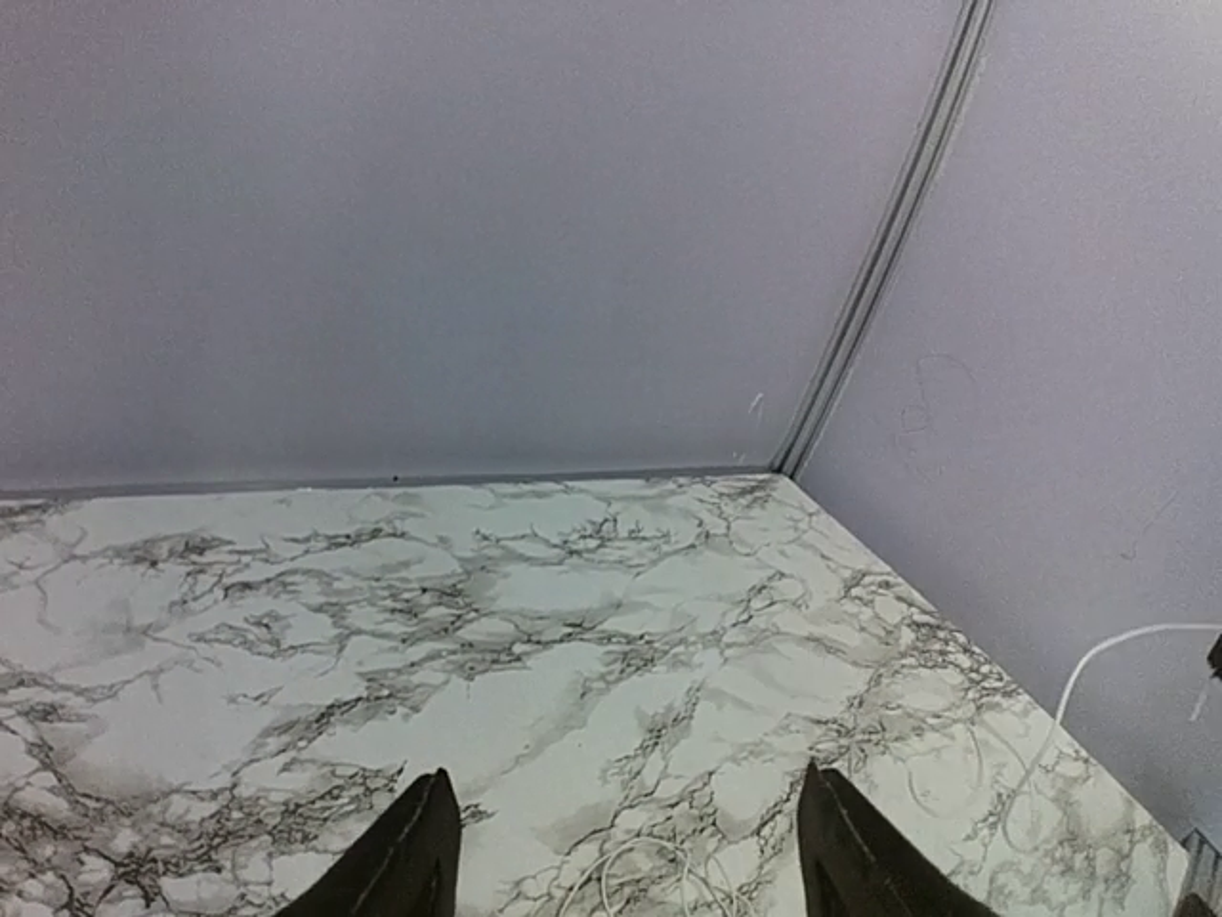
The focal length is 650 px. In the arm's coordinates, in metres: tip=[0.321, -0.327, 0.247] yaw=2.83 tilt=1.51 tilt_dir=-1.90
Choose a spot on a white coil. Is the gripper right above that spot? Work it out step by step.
White coil: at (669, 872)
Going straight down, the gripper lands: below the picture
Gap right in the picture ≈ 0.105 m
Gap up in the picture ≈ 0.116 m
Picture right, in the arm's axes = (cos(yaw), sin(yaw)) = (cos(2.83), sin(2.83)) = (-0.952, 0.307)
Picture up, in the arm's axes = (-sin(yaw), cos(yaw)) = (-0.307, -0.952)
Move = gap right × picture right + gap up × picture up = 0.105 × (-0.952, 0.307) + 0.116 × (-0.307, -0.952) = (-0.136, -0.078) m
New position = tip + move = (0.321, -0.327) + (-0.136, -0.078) = (0.185, -0.405) m
Length of the move = √((-0.136)² + (-0.078)²) = 0.157 m
Lined up (within 0.02 m)? 0.157 ≥ 0.02, so no
